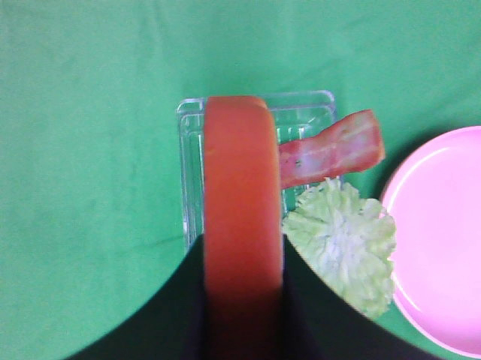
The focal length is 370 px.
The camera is 345 millimetres above the table.
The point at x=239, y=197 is 263 millimetres above the table.
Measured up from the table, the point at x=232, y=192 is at 263 millimetres.
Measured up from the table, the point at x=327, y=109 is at 45 millimetres.
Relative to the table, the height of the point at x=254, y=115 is 259 millimetres.
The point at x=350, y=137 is 71 millimetres above the table.
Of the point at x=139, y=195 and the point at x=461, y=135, the point at x=139, y=195 is lower.
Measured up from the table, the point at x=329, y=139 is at 45 millimetres.
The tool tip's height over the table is 223 millimetres.
